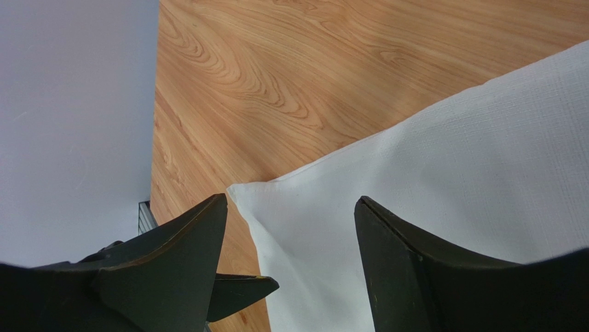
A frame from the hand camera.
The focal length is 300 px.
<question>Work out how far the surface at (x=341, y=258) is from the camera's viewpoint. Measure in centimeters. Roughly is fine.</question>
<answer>22 centimeters</answer>
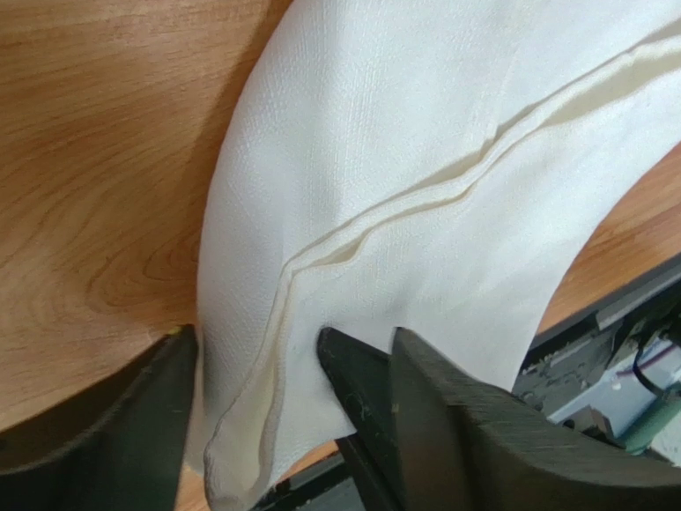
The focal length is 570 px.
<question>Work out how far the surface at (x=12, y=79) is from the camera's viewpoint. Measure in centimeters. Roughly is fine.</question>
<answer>10 centimeters</answer>
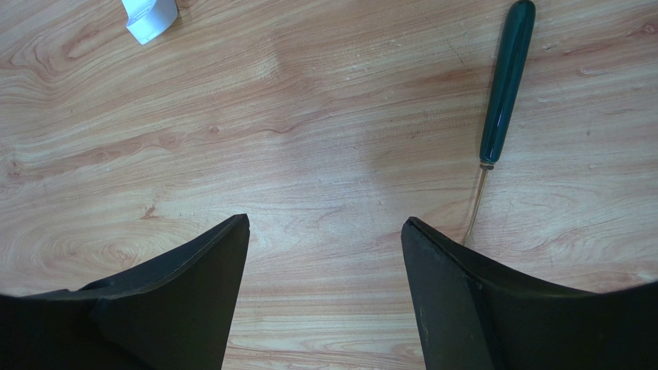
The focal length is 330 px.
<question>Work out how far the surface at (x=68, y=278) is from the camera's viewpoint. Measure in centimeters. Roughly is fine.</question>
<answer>37 centimeters</answer>
